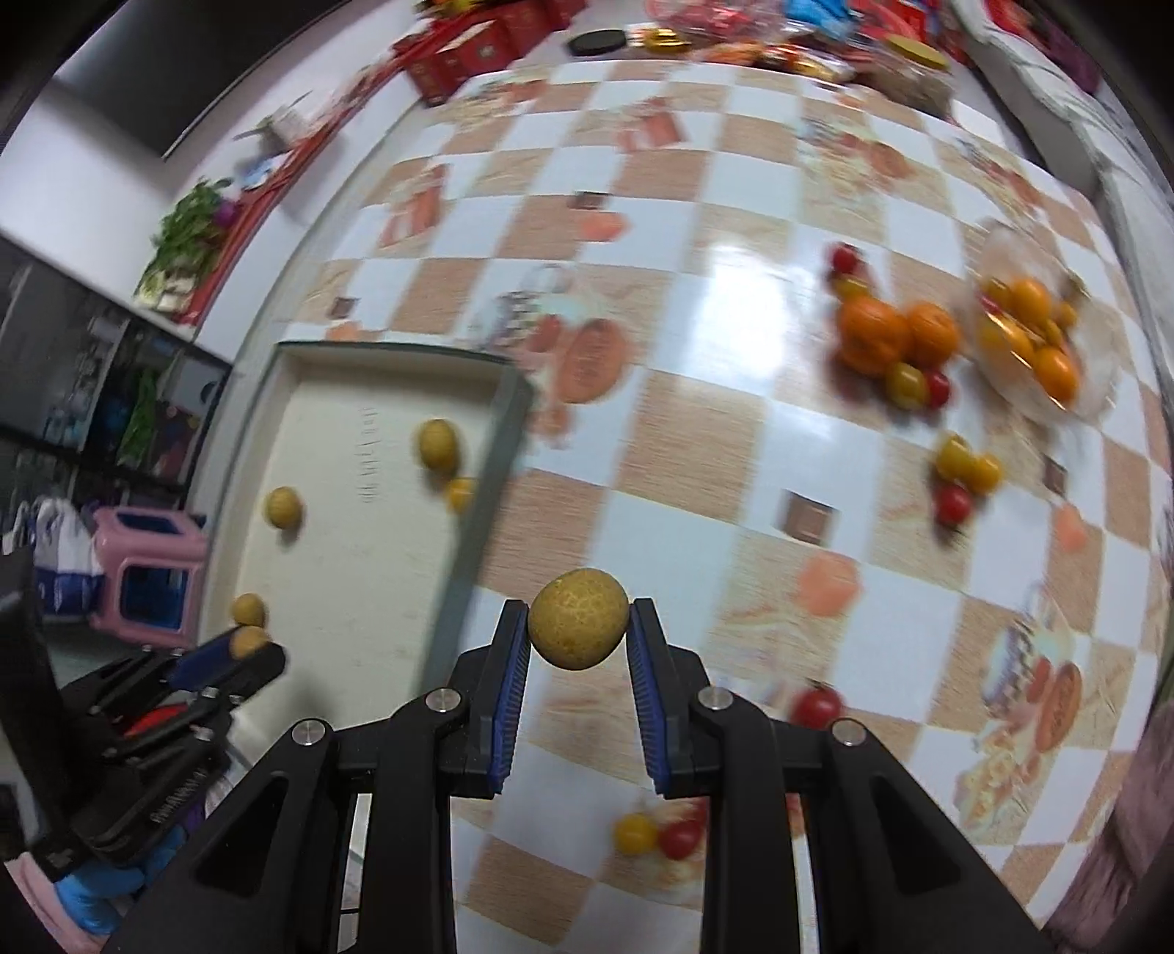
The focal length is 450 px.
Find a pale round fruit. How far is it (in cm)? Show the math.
Position in the image: (580, 610)
Endpoints: (541, 655), (616, 580)
Size in pixels = √((616 - 541)² + (655 - 580)²) = 106 px
Physical size ≈ 2.8 cm
Distance = focal length · physical size / size in pixels = 450 · 2.8 / 106 = 11.9 cm
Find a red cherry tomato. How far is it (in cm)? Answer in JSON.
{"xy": [679, 839], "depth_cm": 15.7}
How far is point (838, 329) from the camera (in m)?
0.182
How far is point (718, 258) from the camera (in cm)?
22.5
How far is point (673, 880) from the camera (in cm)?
16.4
